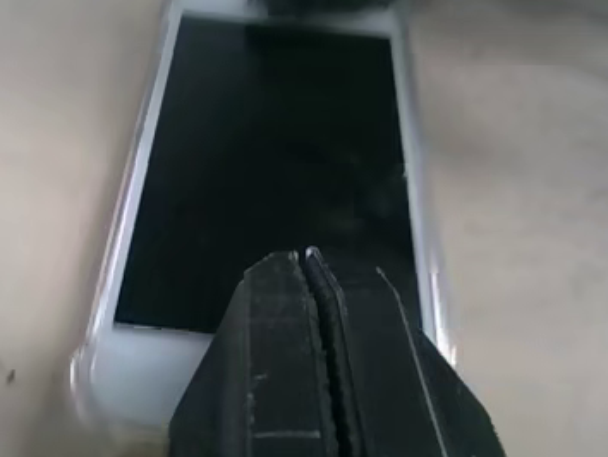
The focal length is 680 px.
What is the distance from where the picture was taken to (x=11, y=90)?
0.136 meters

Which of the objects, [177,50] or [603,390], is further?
[177,50]

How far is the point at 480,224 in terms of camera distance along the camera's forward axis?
0.433ft

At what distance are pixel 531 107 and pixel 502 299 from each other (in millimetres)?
57

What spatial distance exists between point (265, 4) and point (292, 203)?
0.196 ft

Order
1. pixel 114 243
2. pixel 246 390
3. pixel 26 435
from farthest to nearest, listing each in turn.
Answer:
pixel 114 243, pixel 26 435, pixel 246 390

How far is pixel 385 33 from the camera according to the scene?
16.4cm

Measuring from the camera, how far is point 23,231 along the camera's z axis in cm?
11.6

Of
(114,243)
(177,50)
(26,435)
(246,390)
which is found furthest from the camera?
(177,50)

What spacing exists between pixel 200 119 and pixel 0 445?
7.5cm

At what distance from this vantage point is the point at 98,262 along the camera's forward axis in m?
0.115

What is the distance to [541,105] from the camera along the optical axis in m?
0.159

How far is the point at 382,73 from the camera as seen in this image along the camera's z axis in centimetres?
15.5

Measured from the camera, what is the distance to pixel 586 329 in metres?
0.119

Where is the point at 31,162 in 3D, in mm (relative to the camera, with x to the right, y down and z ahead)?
(-52, -13, 126)

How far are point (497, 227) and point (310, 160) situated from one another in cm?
3.8

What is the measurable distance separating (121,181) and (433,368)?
0.256ft

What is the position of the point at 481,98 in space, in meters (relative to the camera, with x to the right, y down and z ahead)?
(0.040, -0.029, 0.157)

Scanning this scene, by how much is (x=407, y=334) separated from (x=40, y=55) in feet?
0.361

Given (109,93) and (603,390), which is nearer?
(603,390)

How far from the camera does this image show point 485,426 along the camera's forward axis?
0.211ft

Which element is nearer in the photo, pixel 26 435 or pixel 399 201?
pixel 26 435

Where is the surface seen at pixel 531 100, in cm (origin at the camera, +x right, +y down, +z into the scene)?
(5.1, -2.9, 15.9)
